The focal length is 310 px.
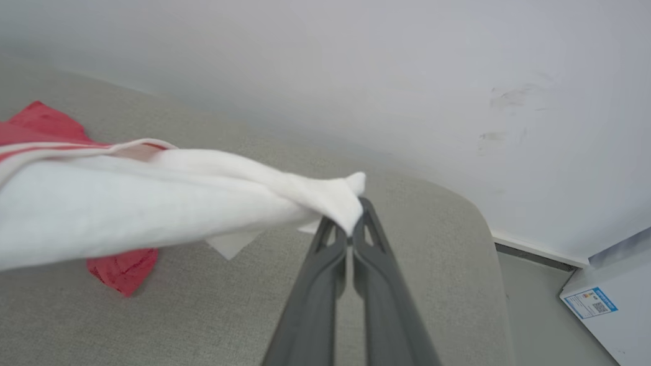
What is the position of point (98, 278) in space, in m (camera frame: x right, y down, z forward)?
(-0.223, 0.094, 0.303)

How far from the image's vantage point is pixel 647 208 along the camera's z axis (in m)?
0.644

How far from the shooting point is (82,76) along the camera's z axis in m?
0.489

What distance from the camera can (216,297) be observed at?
0.316m

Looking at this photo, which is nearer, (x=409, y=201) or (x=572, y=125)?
(x=409, y=201)

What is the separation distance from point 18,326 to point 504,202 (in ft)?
2.788

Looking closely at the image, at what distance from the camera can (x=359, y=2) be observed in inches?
18.36

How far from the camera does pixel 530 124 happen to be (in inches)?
21.86

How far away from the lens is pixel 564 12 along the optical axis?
16.30 inches

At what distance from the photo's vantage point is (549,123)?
54.3 centimetres

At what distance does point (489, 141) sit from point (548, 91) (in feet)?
0.442

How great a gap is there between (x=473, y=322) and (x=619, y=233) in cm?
68.4

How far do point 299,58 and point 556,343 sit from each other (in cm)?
93.9

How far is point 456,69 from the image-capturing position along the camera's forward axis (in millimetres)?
509

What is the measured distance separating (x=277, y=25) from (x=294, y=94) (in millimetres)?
129

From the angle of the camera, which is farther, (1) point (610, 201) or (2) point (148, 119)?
(1) point (610, 201)

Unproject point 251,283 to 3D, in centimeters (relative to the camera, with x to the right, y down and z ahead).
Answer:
(-8.0, 10.9, 33.3)

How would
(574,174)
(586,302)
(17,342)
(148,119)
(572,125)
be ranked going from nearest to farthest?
(17,342) → (148,119) → (572,125) → (574,174) → (586,302)

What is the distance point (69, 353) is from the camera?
0.265m

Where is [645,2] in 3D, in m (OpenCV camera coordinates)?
(0.452, -0.258, 0.379)

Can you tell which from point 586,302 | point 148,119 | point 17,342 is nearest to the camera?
point 17,342

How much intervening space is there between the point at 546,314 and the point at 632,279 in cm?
22.5

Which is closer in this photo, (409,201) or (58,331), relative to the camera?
(58,331)
